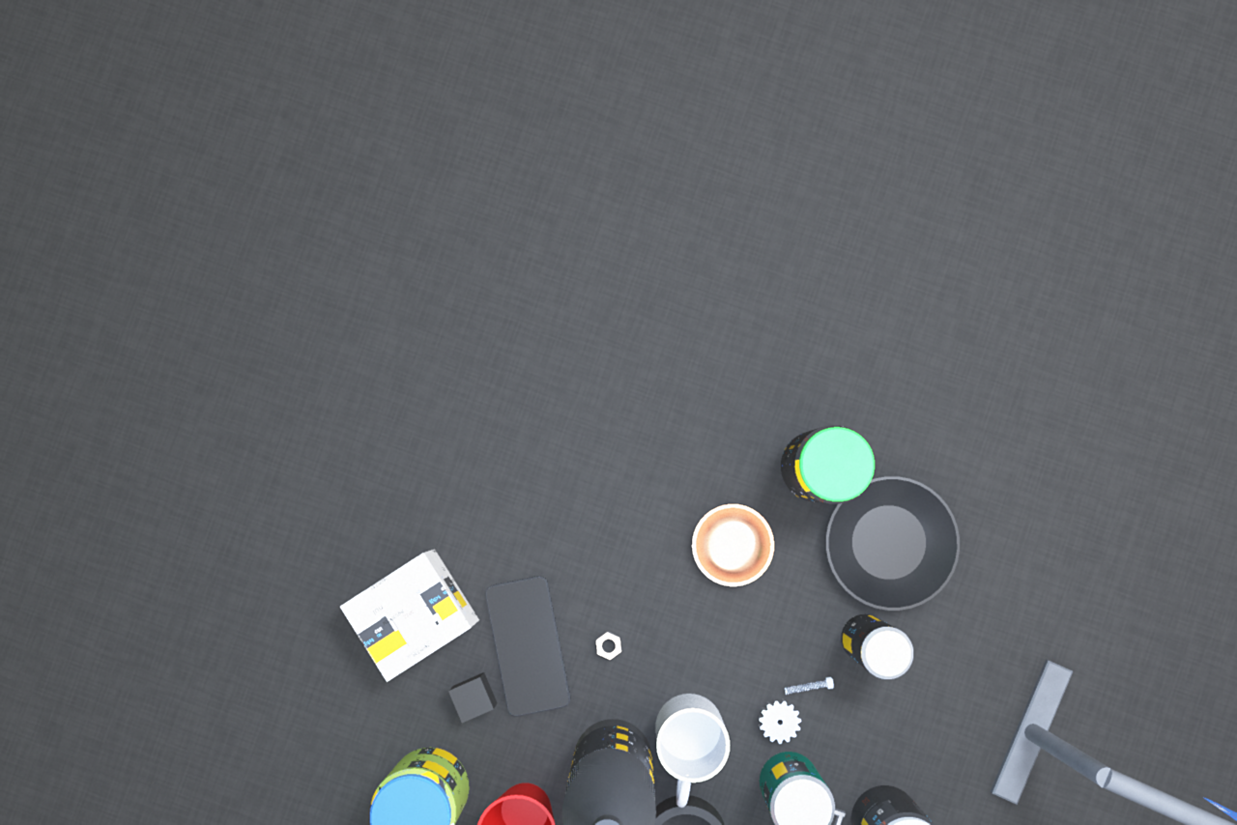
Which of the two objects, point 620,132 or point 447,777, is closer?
point 447,777

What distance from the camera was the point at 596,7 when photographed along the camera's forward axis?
57.05 inches

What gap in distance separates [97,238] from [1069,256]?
3.666 ft

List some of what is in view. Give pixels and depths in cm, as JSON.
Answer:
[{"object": "can", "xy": [795, 791], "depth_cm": 127.5}, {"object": "nut", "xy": [602, 650], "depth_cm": 139.3}]

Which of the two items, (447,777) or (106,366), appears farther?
(106,366)

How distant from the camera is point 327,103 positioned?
1446 millimetres

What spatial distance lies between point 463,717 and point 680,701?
0.239 metres

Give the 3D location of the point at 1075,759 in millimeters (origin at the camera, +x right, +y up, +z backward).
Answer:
(450, -342, -1229)

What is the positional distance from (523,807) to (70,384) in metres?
0.706

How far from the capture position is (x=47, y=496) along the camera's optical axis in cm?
142.4

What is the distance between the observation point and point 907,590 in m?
1.393

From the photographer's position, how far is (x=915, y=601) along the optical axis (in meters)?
1.383

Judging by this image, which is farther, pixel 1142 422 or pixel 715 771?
pixel 1142 422

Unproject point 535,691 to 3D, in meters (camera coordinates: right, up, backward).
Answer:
(-0.093, -0.312, -1.397)

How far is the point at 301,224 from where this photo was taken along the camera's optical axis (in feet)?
4.719

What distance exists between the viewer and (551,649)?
1399 millimetres

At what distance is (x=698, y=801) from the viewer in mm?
1377

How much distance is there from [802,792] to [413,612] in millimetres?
448
